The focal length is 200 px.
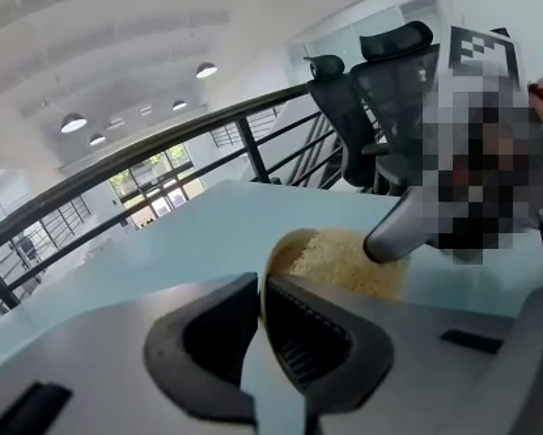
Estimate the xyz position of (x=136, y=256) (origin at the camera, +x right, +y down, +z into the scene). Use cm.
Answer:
(-30.7, 9.9, 40.6)

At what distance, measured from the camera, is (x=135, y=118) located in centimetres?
424.9

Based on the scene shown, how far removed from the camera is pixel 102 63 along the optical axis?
238.6 cm

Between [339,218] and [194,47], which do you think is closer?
[339,218]

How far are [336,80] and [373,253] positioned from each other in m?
1.093

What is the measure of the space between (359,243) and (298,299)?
0.080 m

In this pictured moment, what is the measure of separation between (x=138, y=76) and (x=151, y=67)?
397 millimetres

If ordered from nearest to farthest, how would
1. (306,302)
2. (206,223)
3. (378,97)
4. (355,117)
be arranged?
(306,302), (206,223), (378,97), (355,117)

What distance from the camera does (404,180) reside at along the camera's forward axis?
0.374m

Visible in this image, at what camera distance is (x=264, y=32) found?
3.079m

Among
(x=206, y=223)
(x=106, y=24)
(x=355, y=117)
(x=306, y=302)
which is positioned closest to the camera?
(x=306, y=302)

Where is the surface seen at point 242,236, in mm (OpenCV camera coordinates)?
(-52, 35, 357)

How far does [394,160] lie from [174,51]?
5266 mm

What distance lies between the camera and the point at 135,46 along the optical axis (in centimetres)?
251.1

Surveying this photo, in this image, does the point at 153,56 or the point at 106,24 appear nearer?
the point at 106,24

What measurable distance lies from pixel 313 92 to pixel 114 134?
18.819 ft

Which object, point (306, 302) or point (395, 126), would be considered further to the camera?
point (395, 126)

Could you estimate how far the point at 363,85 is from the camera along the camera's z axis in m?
0.655

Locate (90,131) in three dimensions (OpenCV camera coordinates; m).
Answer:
(-4.698, -2.024, 3.656)

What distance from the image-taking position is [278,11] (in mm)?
2596

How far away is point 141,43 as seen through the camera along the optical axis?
8.358ft

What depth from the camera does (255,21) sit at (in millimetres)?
2937

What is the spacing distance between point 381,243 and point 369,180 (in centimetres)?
101.0
